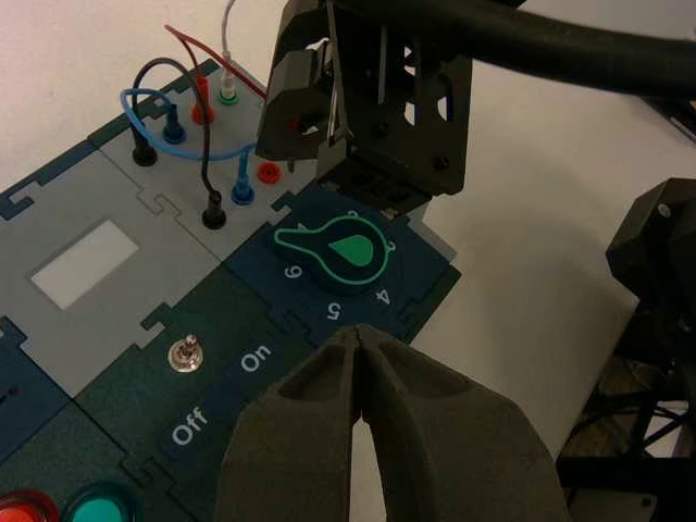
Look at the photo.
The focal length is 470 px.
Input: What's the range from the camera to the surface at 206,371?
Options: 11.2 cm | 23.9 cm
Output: 23.9 cm
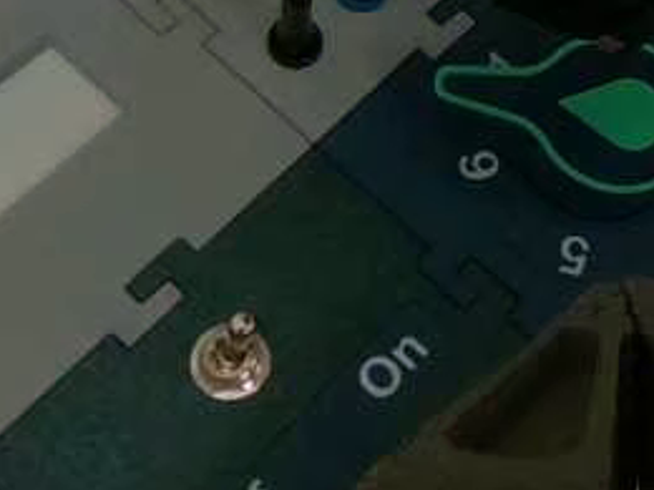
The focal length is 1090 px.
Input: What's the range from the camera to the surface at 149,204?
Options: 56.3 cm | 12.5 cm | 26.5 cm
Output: 26.5 cm
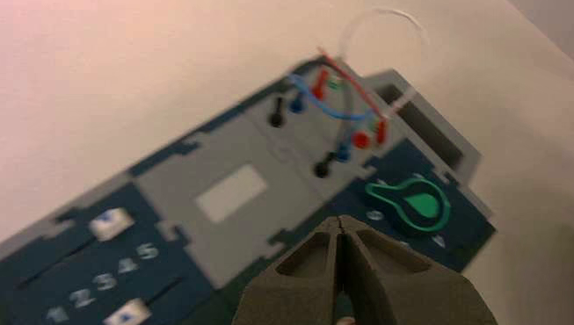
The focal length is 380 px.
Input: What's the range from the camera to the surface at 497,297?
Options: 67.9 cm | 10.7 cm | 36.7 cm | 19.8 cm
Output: 36.7 cm
